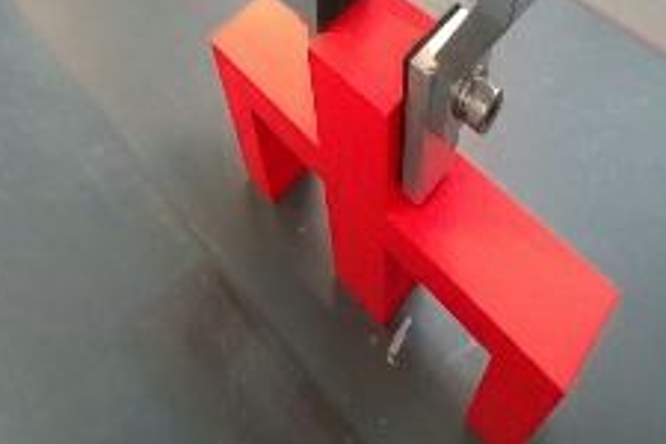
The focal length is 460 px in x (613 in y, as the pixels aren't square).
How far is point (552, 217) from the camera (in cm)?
22.0
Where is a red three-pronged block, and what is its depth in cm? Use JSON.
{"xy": [330, 105], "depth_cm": 14.8}
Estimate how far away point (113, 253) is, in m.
0.177
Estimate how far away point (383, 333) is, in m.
0.201
